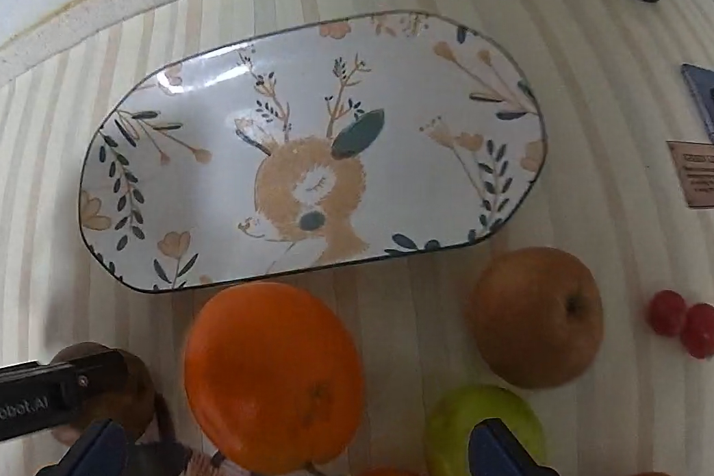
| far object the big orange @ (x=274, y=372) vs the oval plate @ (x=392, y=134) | oval plate |
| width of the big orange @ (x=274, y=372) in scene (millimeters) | 71 |
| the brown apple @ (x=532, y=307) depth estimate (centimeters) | 14.5 |
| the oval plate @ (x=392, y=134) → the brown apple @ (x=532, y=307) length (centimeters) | 12.8 |
